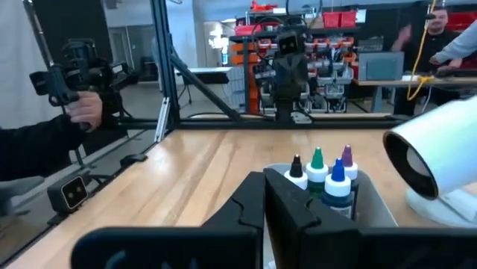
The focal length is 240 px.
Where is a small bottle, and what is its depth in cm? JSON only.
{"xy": [337, 198], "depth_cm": 27.8}
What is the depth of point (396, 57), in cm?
194.9
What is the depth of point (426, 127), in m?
0.31
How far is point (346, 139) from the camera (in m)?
0.65
